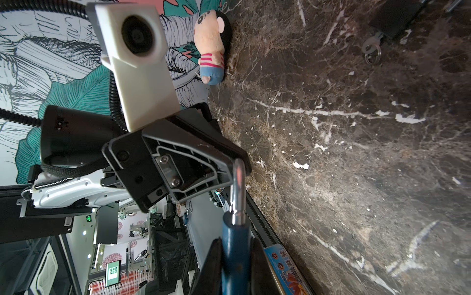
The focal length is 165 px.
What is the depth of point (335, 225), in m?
0.223
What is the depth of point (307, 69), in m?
0.261
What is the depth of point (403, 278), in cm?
16.6
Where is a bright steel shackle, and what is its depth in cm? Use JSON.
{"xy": [238, 188], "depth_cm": 7.8}
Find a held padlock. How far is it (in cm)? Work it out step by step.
Position in the image: (234, 255)
Opposite edges: (223, 226), (249, 226)
Apparent size = 249 - 223 = 26 px
True size ≈ 1.2 cm
Depth = focal length · true size / apparent size = 165 · 1.2 / 26 = 7.6 cm
